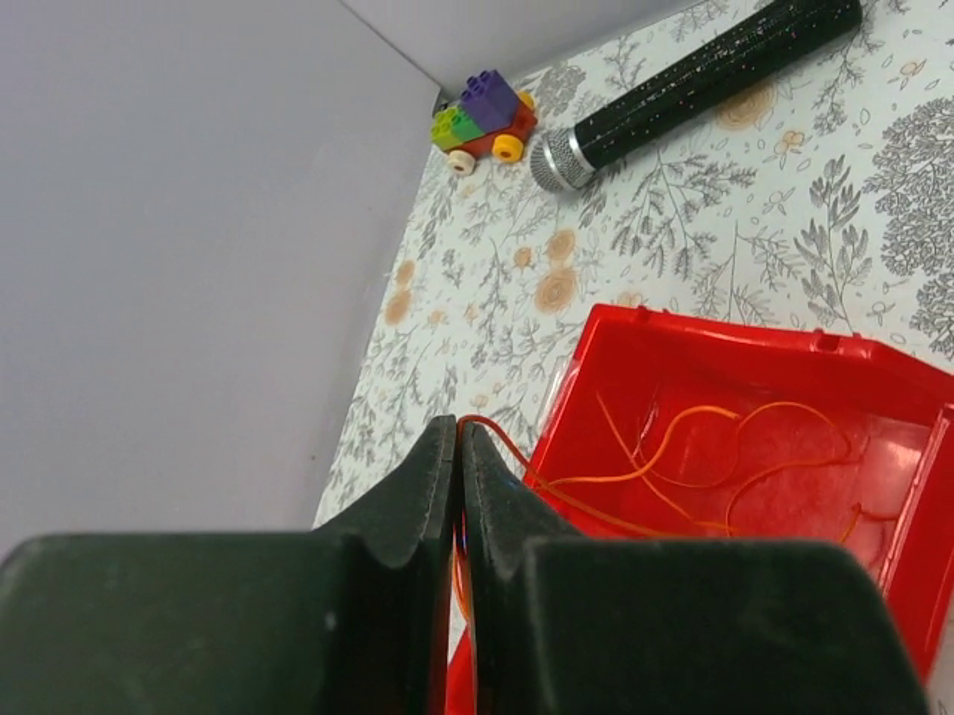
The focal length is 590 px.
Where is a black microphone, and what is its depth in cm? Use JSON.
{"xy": [786, 30], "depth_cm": 35.9}
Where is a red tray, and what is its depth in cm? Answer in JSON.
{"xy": [653, 365], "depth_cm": 34.8}
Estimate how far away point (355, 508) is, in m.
0.088
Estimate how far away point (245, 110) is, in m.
0.548
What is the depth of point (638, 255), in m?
0.417
